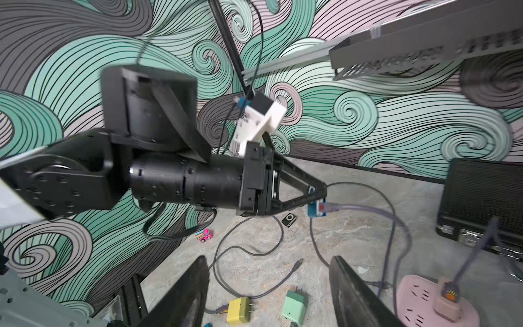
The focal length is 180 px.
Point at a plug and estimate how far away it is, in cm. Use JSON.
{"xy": [238, 314], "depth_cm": 39.8}
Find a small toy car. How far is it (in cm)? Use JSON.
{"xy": [204, 235], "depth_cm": 65.7}
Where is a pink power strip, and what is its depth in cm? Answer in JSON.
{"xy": [418, 291], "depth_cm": 32.2}
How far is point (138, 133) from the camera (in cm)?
15.3
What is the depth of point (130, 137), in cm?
15.5
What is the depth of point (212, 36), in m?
0.700
